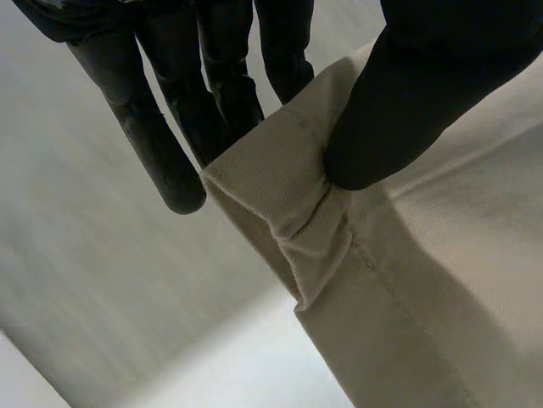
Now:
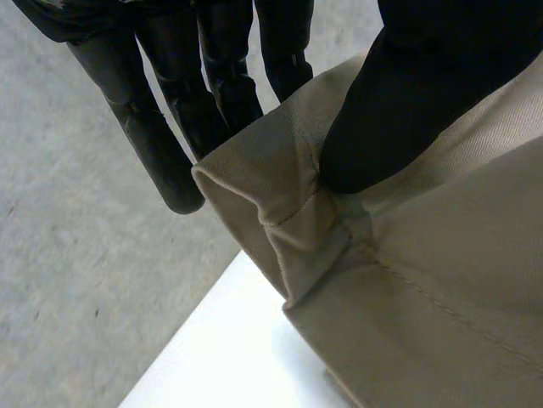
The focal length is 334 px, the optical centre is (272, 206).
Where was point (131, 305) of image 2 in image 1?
[207, 235]
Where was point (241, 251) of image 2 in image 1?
hidden
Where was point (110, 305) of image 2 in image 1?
[195, 232]
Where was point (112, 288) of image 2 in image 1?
[199, 221]
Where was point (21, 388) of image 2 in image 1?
[137, 263]
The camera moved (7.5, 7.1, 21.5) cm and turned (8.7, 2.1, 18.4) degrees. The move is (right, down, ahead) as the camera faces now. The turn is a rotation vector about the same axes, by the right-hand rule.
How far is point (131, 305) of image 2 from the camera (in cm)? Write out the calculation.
In image 1: (207, 235)
Lens distortion: small
Without the rotation = (207, 235) rotated by (-8.7, -2.1, -18.4) degrees = (214, 309)
Shift in x = 214 - 131 = 83 px
Pixels from centre = 214 - 272 = -58 px
Depth = (focal length * move right - pixels from centre * move ahead) / shift = (334 * 7.5 - (-58) * 21.5) / 83 = (2505 - (-1247)) / 83 = 3752 / 83 = 45.2 cm
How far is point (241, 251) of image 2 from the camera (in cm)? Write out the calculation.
In image 1: hidden, so can't triangulate
Depth by eye: about 51.1 cm
